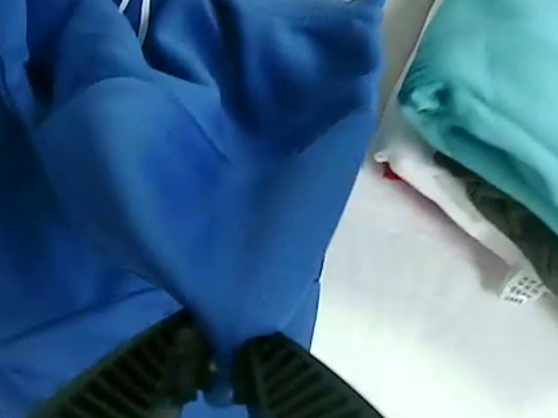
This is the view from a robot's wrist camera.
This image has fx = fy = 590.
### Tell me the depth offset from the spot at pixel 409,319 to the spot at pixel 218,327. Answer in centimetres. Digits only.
-12.7

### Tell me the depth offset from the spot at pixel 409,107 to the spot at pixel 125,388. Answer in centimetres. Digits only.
-9.3

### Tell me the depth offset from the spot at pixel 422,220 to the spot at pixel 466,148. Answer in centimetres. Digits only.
-6.6

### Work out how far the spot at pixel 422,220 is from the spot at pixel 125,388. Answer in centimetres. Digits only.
18.9

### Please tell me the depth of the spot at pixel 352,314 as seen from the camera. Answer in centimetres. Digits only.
25.0

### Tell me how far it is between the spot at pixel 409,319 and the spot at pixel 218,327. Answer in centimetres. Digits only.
14.6

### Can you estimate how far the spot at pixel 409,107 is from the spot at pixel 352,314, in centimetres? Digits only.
9.5

